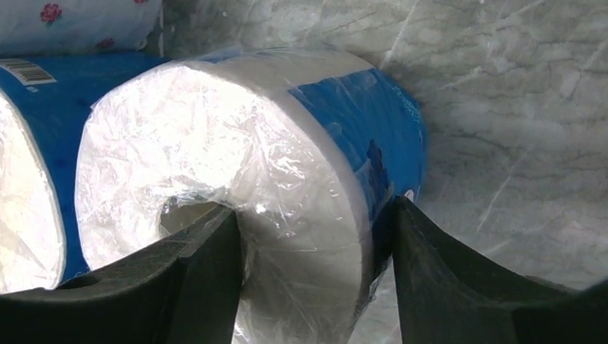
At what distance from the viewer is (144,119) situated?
13.1cm

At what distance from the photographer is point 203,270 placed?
3.33 inches

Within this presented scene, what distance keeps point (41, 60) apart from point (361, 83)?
0.143 meters

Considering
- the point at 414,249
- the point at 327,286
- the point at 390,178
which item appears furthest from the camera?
the point at 390,178

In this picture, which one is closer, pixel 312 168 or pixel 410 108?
pixel 312 168

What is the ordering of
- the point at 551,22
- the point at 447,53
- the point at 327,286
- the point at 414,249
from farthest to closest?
1. the point at 447,53
2. the point at 551,22
3. the point at 327,286
4. the point at 414,249

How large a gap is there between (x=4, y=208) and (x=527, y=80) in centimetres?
21.9

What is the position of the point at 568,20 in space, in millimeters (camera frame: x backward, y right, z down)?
(-161, 106, -60)

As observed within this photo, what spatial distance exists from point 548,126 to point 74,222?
0.196 m

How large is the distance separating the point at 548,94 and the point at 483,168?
0.042 m

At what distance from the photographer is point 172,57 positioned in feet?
0.832

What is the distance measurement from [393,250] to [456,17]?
129mm

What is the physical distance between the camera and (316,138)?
0.363 feet

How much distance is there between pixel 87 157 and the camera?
0.147m

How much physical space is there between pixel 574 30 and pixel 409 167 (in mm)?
86

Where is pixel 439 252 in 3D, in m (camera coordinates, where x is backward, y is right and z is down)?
(-0.089, 0.028, 0.017)

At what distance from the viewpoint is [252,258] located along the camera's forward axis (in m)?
0.096

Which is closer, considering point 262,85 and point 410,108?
point 262,85

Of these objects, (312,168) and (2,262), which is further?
(2,262)

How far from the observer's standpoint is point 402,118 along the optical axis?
17.5cm

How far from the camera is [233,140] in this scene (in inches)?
4.68

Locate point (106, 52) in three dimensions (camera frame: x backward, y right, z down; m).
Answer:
(-0.239, -0.107, -0.065)

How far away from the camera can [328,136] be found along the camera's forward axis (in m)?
0.115
